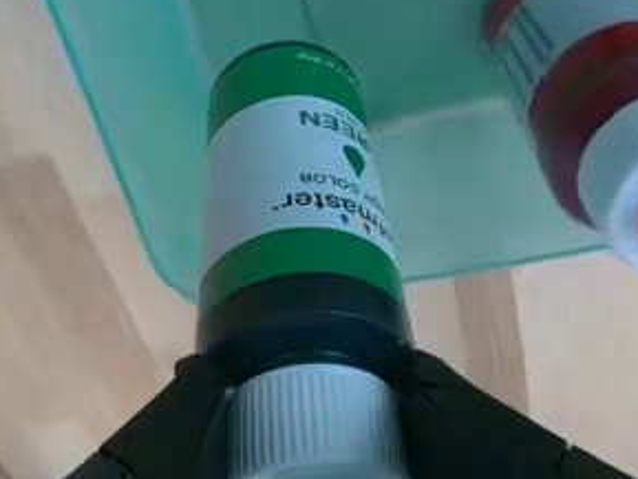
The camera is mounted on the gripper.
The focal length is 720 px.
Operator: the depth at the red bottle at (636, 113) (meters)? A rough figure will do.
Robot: approx. 0.12 m
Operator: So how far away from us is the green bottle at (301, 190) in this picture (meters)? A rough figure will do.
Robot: approx. 0.12 m
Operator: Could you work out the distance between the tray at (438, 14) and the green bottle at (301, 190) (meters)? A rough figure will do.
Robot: approx. 0.10 m
